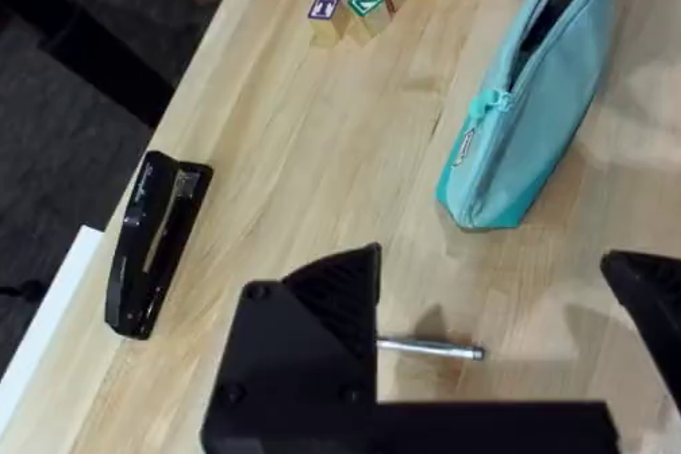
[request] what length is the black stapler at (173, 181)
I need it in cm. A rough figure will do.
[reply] Probably 17 cm.
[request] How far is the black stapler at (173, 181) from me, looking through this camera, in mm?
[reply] Roughly 477 mm.
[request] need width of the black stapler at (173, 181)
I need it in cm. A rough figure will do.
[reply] 6 cm or so.
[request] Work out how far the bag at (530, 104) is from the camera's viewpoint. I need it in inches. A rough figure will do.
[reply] Maybe 14 in.
